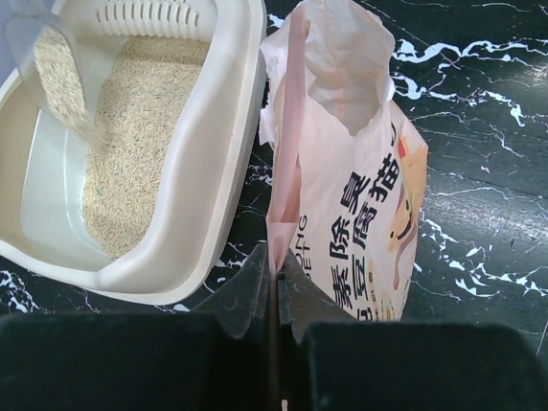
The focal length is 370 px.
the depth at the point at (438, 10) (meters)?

0.395 m

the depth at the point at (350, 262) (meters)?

0.203 m

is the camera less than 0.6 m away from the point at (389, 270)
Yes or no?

yes

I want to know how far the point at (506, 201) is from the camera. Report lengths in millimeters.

359 mm

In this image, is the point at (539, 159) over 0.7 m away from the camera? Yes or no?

no

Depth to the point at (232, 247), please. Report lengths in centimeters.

44.7 cm

